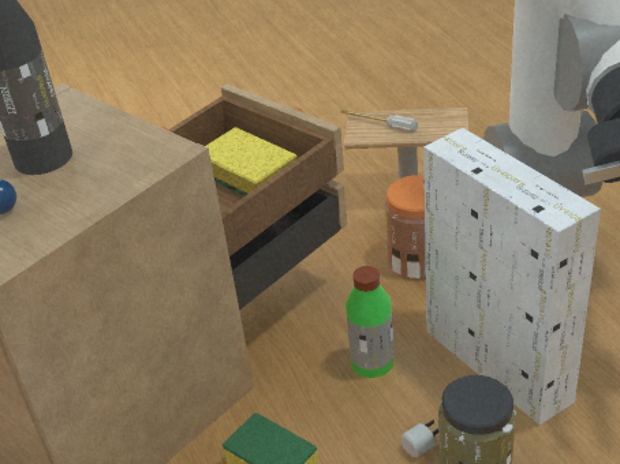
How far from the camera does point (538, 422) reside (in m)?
1.087

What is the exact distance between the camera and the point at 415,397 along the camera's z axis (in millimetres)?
1137

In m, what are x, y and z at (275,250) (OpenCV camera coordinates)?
(-0.041, 0.022, 1.148)

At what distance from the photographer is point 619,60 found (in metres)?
1.003

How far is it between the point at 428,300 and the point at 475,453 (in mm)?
246

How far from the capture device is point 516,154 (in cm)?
116.3

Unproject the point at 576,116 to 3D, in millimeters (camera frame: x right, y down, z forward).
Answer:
(309, -133, 1151)

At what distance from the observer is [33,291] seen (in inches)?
33.48

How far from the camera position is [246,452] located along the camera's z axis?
3.441 feet

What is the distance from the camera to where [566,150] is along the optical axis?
1.168 meters

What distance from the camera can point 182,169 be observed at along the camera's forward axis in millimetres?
941

